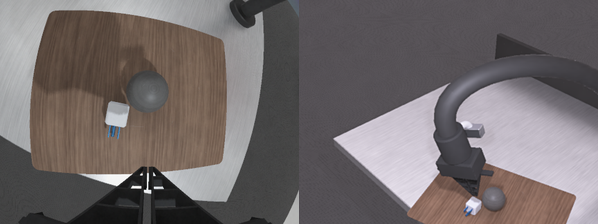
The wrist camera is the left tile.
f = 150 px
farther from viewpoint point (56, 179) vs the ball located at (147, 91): point (56, 179)
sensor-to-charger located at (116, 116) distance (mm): 188
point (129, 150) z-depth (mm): 221
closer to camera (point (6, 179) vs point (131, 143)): point (131, 143)
